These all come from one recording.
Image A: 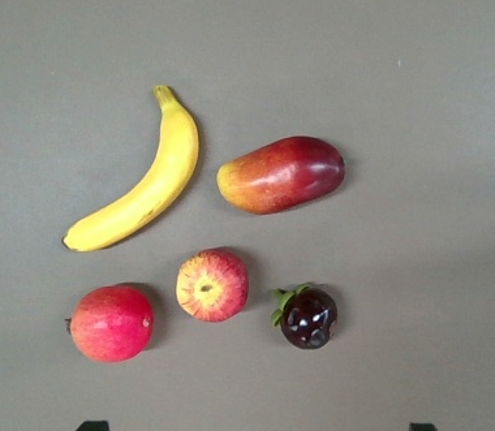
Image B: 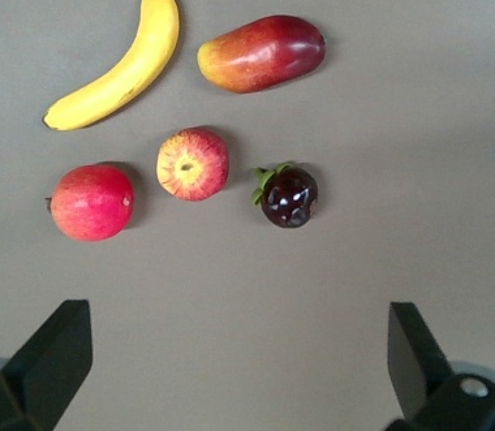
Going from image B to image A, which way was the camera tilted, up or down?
Up
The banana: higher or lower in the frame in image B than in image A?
Higher
